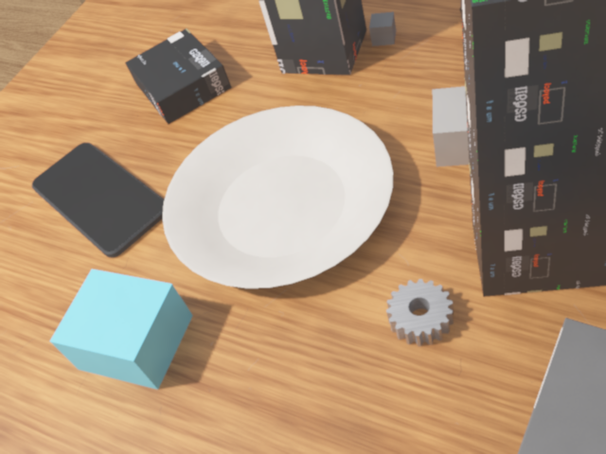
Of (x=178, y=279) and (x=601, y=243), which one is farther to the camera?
(x=178, y=279)

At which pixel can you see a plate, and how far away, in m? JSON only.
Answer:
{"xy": [277, 197], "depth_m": 0.593}

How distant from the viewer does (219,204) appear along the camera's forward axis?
0.602 meters

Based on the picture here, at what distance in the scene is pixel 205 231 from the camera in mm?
581

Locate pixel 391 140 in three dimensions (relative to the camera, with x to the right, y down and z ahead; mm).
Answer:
(76, -74, 610)

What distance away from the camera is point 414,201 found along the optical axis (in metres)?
0.564

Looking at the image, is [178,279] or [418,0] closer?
[178,279]

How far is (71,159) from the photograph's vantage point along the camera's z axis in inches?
26.54

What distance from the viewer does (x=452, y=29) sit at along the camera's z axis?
0.682 m

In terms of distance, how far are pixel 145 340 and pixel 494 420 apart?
235 mm

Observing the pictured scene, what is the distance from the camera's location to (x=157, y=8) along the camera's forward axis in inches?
32.16

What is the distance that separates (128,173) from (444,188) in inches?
11.13

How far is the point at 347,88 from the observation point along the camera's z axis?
66.3 centimetres

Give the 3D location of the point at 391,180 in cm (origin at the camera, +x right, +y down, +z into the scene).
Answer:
(6.9, -3.6, 55.1)

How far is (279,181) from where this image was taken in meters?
0.604

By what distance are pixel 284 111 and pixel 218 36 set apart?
0.181m

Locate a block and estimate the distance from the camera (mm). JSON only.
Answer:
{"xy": [123, 327], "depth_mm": 495}

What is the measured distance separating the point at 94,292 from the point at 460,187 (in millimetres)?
291

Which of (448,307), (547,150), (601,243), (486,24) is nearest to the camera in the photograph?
(486,24)
